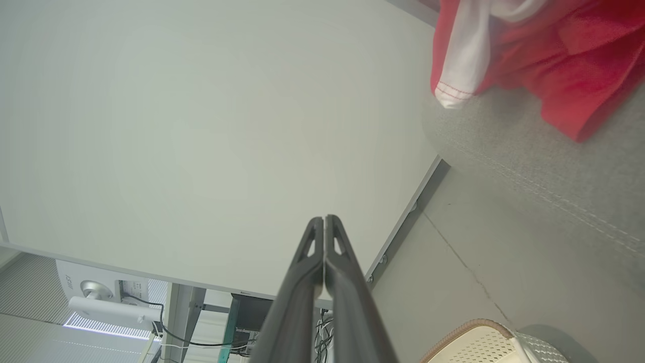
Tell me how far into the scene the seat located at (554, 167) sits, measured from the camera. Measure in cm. Estimated at 17.5 centimetres.
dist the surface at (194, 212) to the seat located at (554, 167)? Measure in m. The distance is about 0.795 metres.
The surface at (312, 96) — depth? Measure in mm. About 628 millimetres.
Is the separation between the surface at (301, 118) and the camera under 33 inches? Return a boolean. True
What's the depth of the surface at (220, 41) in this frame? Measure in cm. Maybe 55.2 centimetres.
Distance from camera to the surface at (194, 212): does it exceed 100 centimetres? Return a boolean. False
